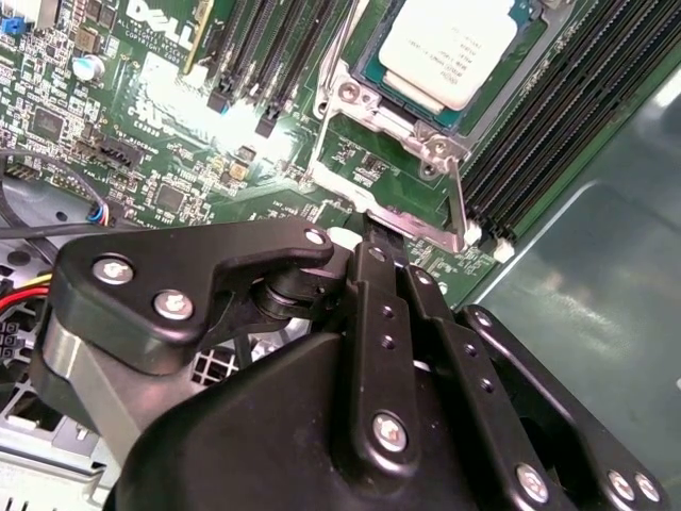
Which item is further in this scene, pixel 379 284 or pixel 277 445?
pixel 379 284

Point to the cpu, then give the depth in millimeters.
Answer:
[460, 45], 161 millimeters

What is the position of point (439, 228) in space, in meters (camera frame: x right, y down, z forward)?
(0.051, -0.013, 0.213)

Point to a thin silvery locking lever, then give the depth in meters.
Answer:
(458, 196), 0.187 meters

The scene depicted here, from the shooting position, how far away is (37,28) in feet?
0.52

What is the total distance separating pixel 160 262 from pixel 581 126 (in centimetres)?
18.6

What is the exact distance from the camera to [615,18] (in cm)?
16.3

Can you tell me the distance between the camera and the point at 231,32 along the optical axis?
0.16 m

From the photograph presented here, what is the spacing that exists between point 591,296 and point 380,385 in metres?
0.13

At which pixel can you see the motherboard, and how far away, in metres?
(150, 139), 0.188 metres

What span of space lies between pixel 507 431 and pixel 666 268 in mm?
112

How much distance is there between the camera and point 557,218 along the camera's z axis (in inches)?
7.96

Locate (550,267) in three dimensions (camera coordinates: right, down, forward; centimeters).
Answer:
(9.7, 0.7, 19.3)

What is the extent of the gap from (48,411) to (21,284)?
3.08 inches

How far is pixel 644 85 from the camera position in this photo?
17.6 centimetres

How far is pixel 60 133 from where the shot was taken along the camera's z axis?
185mm

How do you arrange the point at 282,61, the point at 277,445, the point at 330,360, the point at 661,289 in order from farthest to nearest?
the point at 282,61 → the point at 661,289 → the point at 330,360 → the point at 277,445

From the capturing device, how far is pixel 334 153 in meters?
0.19

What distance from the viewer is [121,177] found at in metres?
0.20

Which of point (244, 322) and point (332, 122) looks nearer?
point (244, 322)
